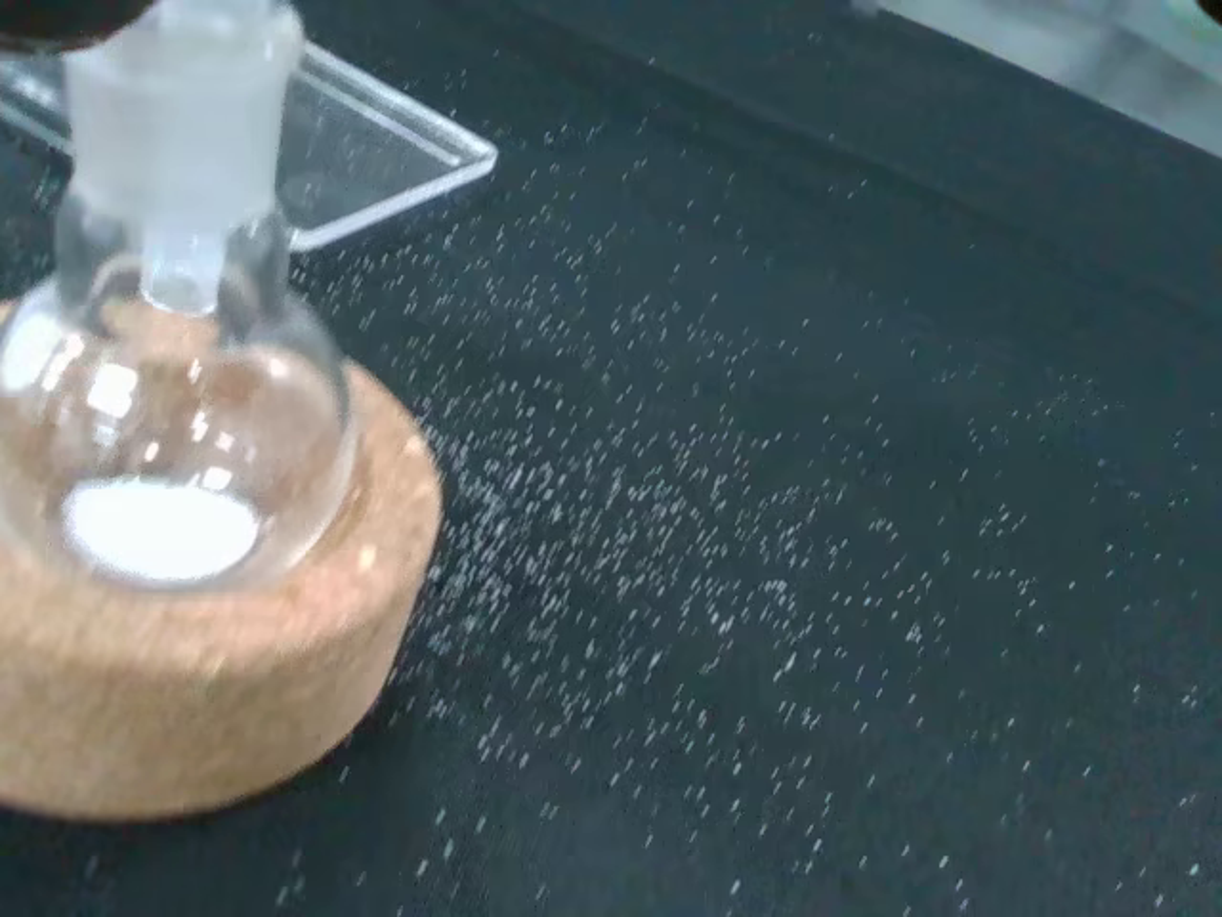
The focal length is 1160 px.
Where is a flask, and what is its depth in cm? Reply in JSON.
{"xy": [176, 428], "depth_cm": 15.1}
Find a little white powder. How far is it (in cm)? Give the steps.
Position in the image: (161, 530)
Edges: (151, 583), (165, 485)
Size in the image = sqrt((165 - 151)^2 + (583 - 485)^2) = 99 px
Physical size: about 1.3 cm
Distance = focal length * physical size / size in the image = 1160 * 1.3 / 99 = 15.2 cm
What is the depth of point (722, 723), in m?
0.203
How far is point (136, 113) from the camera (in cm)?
12.6
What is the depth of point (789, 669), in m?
0.219
